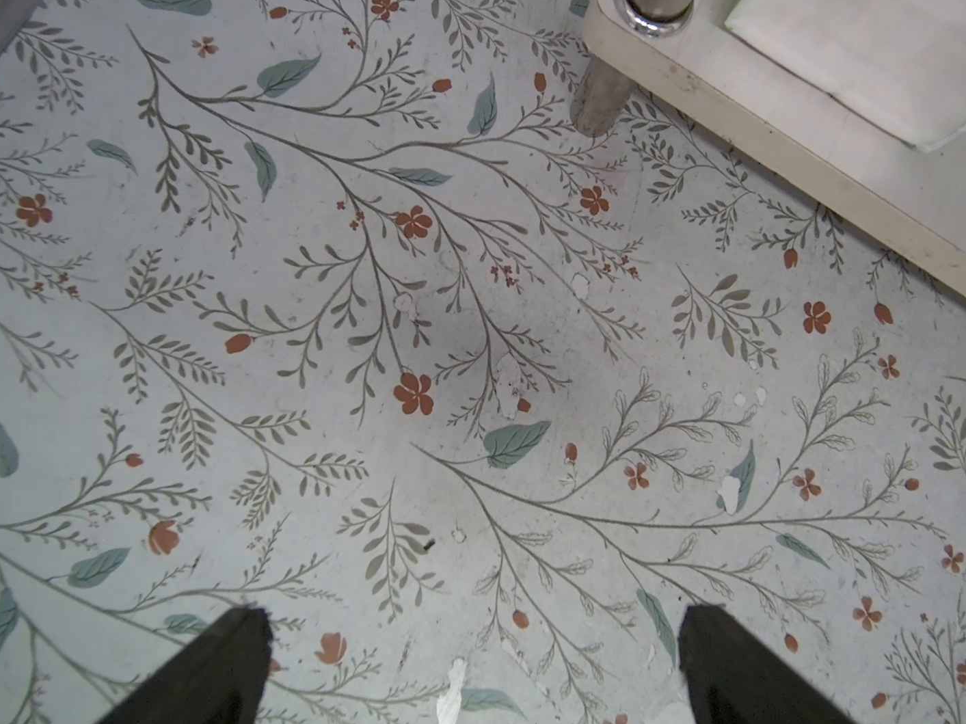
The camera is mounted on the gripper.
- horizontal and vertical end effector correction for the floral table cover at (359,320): 5.7cm to the left; 1.3cm up
